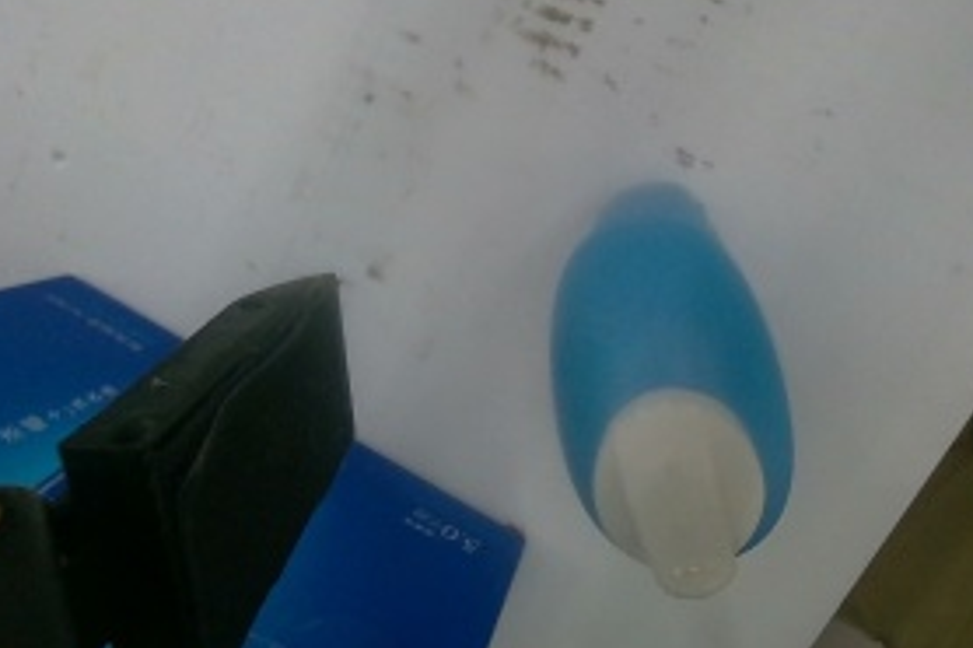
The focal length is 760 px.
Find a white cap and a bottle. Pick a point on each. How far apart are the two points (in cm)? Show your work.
White cap: pixel (677, 474), depth ≈ 13.9 cm
Bottle: pixel (666, 380), depth ≈ 15.9 cm
Offset across the image ≈ 1.4 cm
Depth offset = 15.9 - 13.9 = 2.0 cm
Distance = sqrt(offset across the image^2 + depth offset^2) = sqrt(1.4^2 + 2.0^2) = 2.4 cm
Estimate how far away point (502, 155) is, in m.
0.326
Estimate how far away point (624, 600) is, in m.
0.353
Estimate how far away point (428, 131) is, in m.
0.327
